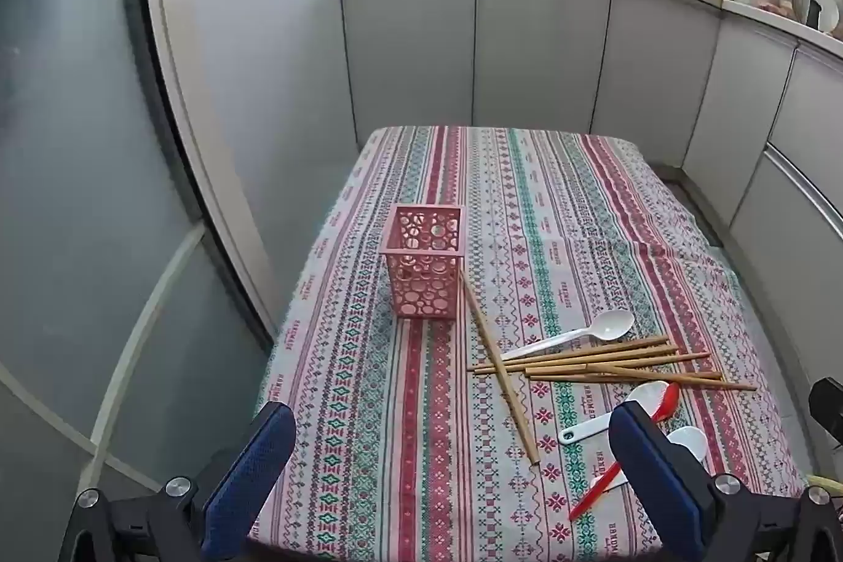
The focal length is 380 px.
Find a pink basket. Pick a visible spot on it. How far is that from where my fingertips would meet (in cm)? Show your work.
Where the fingertips would meet: pixel (454, 395), depth: about 13.1 cm
Pink basket: pixel (433, 283), depth: about 37.5 cm
Forward = object depth - fingertip depth = 37.5 - 13.1 = 24.4 cm
Right of the fingertips: about -2.1 cm
Down from the fingertips: about -4.9 cm
Total distance = sqrt(forward^2 + right^2 + down^2) = sqrt(24.4^2 + (-2.1)^2 + (-4.9)^2) = 25.0 cm
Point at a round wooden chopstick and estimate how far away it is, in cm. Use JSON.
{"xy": [655, 349], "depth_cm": 38.3}
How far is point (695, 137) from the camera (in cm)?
108.4
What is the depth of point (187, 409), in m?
0.325
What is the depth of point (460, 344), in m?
0.395
